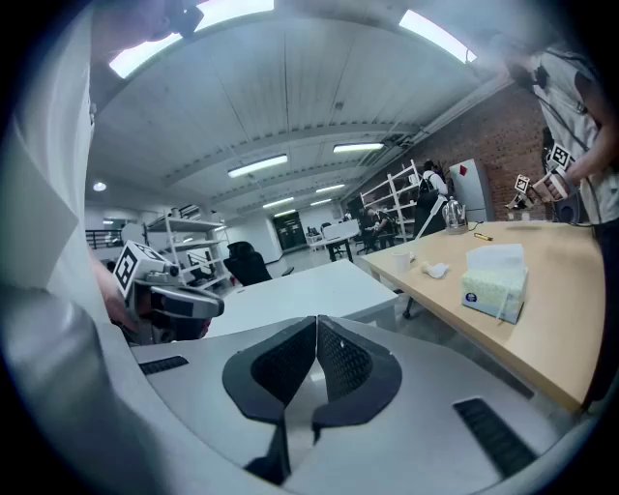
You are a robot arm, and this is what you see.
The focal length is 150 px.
Q1. distance from camera to the point at (270, 237) in meters? Digits only.
A1. 5.49

Q2. If I'm looking through this camera, how far away is the point at (257, 135) in meters? Digits only.
A2. 2.12

Q3. Is the point at (311, 177) less than 6.7 metres away from where the picture was taken? (yes/no)
A3. Yes.

Q4. Which is farther from the spot the photo was taken from, the point at (392, 138) or the point at (271, 113)?
A4. point at (392, 138)

